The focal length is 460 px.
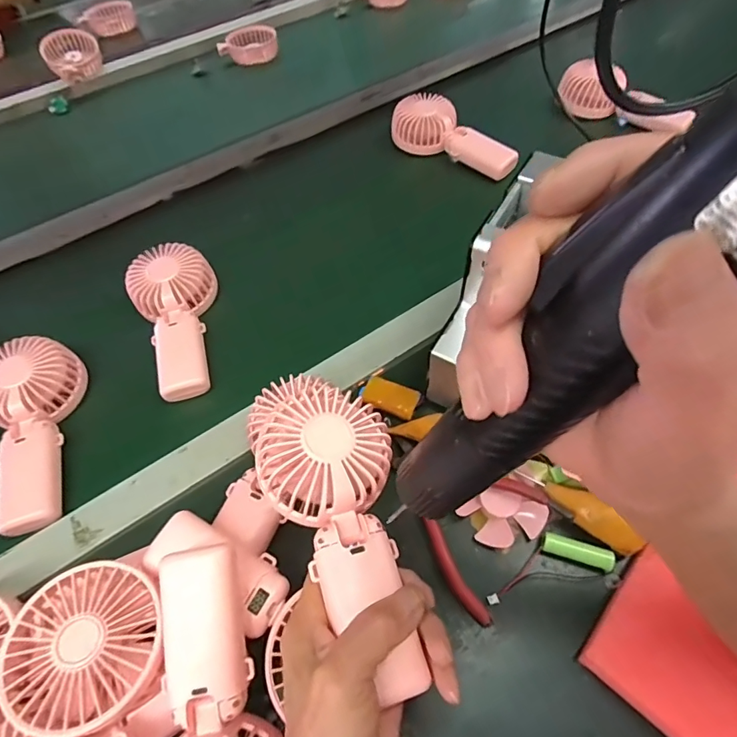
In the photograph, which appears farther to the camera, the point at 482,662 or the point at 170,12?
the point at 170,12

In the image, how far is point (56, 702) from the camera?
253mm

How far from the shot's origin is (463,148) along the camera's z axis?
0.598 metres

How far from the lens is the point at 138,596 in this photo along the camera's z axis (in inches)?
11.47

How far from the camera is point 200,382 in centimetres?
43.7

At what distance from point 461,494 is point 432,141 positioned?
1.768 feet

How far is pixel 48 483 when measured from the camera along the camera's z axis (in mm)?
392

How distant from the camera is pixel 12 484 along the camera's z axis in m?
0.385

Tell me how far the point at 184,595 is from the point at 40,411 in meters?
0.250

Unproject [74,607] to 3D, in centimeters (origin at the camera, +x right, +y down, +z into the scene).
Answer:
(-17.7, 14.4, 28.0)

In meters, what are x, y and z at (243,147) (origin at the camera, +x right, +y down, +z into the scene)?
(-0.174, -0.308, 0.647)

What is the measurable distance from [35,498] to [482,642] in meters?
0.373

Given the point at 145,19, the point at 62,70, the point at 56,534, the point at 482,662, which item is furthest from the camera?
the point at 145,19

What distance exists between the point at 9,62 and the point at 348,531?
3.561 feet

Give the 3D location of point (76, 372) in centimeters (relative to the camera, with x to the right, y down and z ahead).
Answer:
(-28.2, 0.4, 44.8)

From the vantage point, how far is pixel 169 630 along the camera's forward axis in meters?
0.273

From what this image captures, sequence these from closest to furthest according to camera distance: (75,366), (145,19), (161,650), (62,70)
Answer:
(161,650), (75,366), (62,70), (145,19)

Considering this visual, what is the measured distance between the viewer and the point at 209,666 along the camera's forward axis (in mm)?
266

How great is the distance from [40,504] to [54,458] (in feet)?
0.139

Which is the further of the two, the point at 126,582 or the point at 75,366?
the point at 75,366

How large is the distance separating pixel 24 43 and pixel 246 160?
23.80 inches

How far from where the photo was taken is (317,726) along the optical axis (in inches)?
8.14

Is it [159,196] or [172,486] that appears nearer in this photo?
[172,486]
